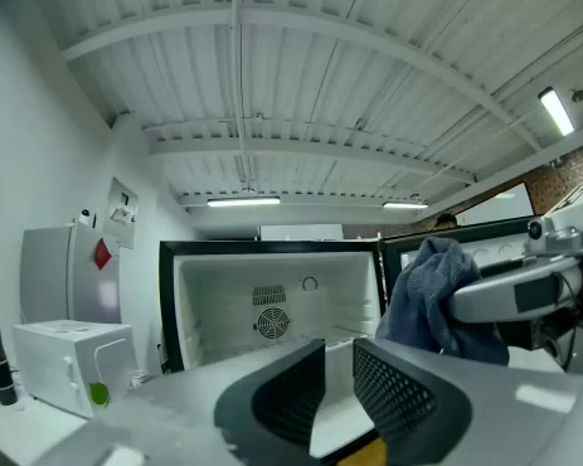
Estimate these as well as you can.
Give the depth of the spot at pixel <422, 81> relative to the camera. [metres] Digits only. 1.32
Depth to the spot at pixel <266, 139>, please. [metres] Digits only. 2.37
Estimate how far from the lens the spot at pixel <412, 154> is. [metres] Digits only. 2.50
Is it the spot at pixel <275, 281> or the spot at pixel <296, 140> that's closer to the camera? spot at pixel <275, 281>
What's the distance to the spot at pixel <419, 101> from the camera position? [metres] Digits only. 1.56
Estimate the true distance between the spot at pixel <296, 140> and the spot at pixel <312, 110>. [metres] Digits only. 0.54
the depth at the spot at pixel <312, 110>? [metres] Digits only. 1.92
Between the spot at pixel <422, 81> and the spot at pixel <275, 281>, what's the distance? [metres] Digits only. 2.25
